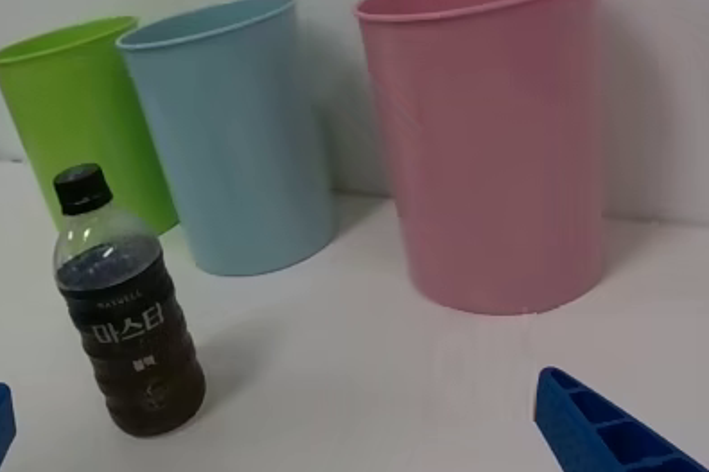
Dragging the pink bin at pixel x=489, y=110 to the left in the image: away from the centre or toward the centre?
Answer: Toward the centre
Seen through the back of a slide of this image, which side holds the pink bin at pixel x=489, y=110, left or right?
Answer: Left
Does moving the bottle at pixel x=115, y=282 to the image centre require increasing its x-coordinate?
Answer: Yes
